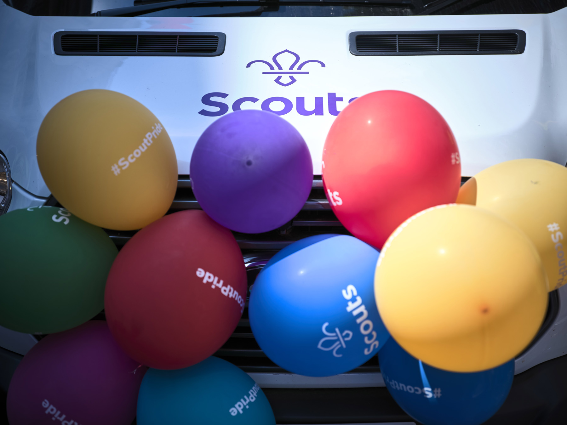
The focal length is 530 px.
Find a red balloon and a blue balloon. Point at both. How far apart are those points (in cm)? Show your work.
Red balloon: pixel (175, 291), depth ≈ 88.6 cm
Blue balloon: pixel (318, 306), depth ≈ 87.5 cm
Offset in the image plane ≈ 23.9 cm
Depth offset = 88.6 − 87.5 = 1.1 cm
Straight-line distance = √(offset in the image plane² + depth offset²) = √(23.9² + 1.1²) = 23.9 cm
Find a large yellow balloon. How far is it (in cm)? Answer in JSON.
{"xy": [461, 287], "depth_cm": 75.9}
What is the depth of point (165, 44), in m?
1.307
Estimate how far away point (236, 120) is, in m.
0.937
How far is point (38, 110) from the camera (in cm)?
118.4
